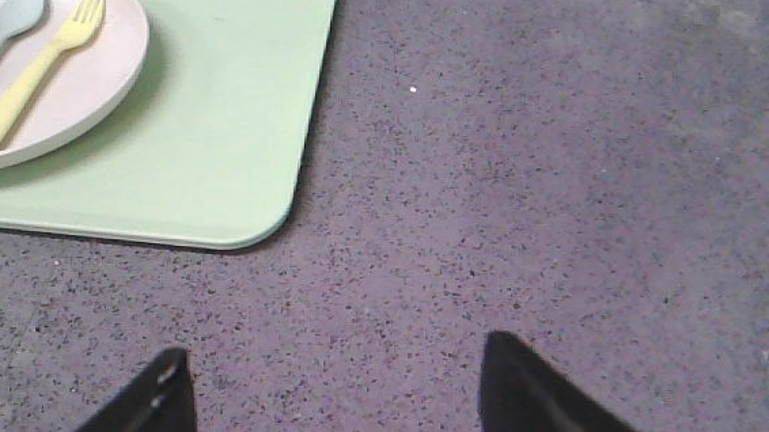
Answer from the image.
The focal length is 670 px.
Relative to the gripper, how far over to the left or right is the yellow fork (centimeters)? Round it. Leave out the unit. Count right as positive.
-18
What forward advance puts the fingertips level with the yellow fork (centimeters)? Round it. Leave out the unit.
38
